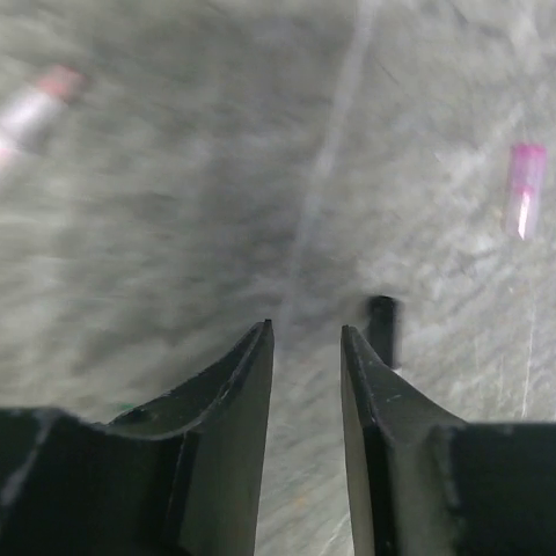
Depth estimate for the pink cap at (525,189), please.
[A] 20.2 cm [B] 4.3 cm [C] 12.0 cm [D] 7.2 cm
A

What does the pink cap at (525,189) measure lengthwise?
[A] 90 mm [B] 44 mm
B

